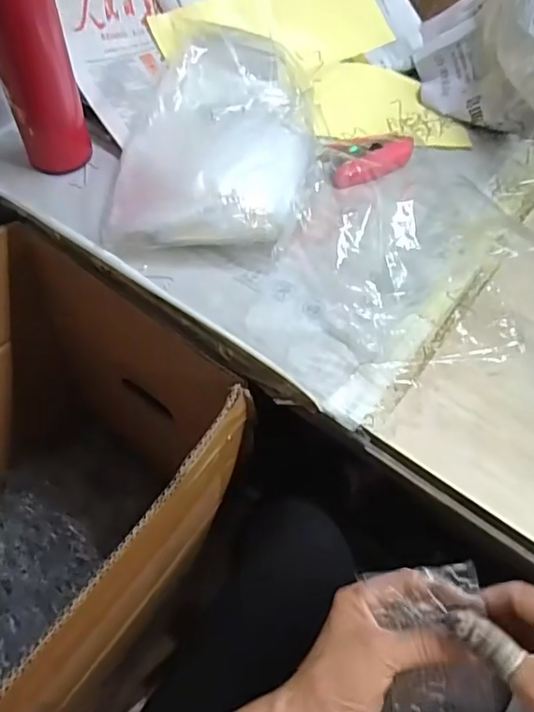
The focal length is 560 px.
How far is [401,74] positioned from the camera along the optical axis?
698 millimetres

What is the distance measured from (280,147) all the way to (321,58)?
213mm

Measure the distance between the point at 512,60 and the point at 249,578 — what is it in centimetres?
62.7

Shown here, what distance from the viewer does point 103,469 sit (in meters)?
0.83

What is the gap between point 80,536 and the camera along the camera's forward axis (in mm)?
803

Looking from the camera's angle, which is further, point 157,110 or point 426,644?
point 157,110

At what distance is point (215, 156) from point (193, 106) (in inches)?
3.64

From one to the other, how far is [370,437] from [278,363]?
0.318 feet

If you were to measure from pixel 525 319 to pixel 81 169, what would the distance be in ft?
1.53

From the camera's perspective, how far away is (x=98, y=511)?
32.13 inches

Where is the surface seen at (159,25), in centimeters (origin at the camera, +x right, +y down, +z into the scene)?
(-12.4, -38.3, 65.2)

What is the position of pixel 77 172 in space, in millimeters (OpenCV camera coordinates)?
(-198, -191, 588)

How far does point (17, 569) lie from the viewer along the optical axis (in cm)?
78.3

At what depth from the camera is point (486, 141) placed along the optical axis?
0.67 meters

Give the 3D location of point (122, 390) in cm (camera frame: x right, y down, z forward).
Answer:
(-18.9, 4.5, 73.5)

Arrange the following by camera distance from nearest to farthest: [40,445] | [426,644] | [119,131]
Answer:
[426,644] → [119,131] → [40,445]

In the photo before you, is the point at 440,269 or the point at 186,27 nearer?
the point at 440,269

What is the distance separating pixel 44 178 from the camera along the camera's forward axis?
57.1 centimetres

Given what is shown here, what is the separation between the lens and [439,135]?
66.1 centimetres

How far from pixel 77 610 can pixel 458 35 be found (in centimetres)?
72.9

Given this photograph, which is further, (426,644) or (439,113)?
(439,113)

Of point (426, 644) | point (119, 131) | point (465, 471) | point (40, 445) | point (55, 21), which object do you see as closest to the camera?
point (426, 644)

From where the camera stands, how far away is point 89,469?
0.82 metres
